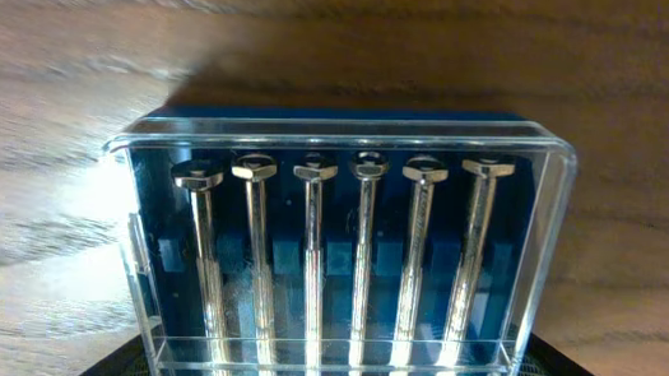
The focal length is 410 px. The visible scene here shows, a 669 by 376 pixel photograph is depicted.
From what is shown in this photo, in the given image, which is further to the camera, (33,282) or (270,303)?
(33,282)

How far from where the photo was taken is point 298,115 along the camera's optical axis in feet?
0.224

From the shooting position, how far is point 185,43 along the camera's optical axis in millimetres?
70

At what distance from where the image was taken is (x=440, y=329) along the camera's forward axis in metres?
0.069

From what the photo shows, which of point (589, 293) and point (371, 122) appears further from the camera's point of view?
point (589, 293)

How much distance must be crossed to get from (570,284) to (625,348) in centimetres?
2.5

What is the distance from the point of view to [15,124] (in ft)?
0.249

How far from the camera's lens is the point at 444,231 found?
63mm

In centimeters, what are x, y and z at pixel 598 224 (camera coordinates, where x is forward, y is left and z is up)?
(8.2, -5.2, -0.7)

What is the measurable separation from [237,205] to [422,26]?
1.63 inches

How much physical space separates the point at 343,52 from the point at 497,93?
0.028 metres

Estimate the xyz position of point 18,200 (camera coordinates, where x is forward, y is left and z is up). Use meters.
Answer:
(0.082, 0.064, -0.003)

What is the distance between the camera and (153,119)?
65 millimetres

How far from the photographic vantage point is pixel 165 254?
0.208ft

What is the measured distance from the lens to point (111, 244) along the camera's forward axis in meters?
0.087

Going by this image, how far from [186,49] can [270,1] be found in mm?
16

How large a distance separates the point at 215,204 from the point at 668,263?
3.57 inches

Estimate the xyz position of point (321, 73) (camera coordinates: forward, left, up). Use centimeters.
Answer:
(7.1, 0.2, 2.0)

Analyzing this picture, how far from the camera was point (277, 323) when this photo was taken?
0.069m

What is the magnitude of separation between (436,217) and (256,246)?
0.092 feet

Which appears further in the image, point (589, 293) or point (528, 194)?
point (589, 293)
